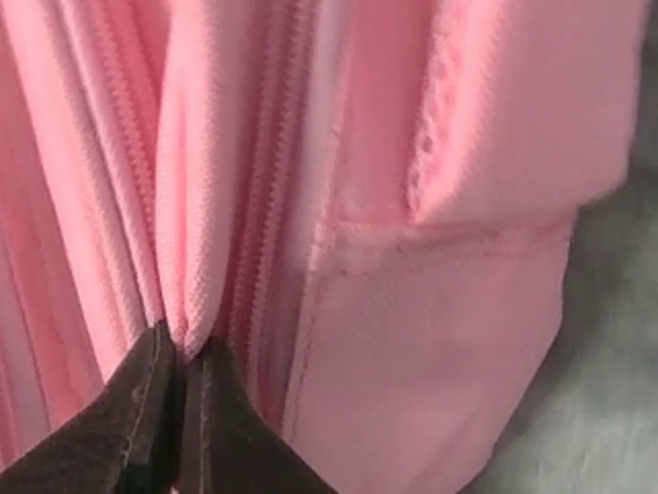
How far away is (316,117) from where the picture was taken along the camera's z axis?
125 millimetres

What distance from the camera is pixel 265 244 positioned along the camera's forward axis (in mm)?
130

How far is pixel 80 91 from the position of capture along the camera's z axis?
139mm

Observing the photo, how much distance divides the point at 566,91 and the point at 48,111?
82 mm

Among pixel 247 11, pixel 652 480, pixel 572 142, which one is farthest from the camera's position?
pixel 652 480

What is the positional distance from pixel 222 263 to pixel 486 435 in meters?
0.076

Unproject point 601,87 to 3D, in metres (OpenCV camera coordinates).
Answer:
(0.042, -0.025, 0.144)

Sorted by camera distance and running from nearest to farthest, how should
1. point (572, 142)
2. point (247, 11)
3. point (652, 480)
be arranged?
point (247, 11) → point (572, 142) → point (652, 480)

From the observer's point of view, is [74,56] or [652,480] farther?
[652,480]

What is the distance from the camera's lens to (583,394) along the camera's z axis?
0.563ft

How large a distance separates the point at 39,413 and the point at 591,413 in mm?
105

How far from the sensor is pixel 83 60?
137mm

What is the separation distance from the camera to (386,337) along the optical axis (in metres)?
0.146

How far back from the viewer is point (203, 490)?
8.1 cm

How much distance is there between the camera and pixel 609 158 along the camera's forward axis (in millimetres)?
150

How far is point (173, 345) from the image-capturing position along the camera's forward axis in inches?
5.20

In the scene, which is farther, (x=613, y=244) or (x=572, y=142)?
(x=613, y=244)

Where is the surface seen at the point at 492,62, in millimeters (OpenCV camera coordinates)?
(22, -26, 127)

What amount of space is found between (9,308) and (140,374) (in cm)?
6.0

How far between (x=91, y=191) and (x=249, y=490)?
7.4cm

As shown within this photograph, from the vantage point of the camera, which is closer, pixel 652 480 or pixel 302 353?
pixel 302 353

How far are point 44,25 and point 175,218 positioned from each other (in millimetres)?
40

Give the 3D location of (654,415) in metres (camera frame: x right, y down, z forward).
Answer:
(0.056, 0.029, 0.164)
